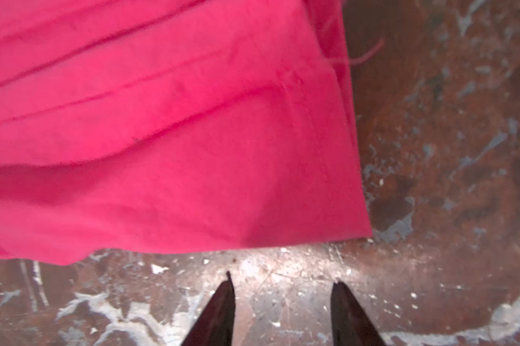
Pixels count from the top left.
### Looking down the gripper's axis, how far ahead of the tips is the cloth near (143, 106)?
Close to 1.6 in.

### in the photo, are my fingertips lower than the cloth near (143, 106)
Yes.

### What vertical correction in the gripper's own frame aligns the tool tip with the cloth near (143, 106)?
It's 2.2 in up.

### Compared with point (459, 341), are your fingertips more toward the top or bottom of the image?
The fingertips are closer to the top edge than point (459, 341).

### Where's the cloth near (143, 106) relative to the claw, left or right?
I'd say left.

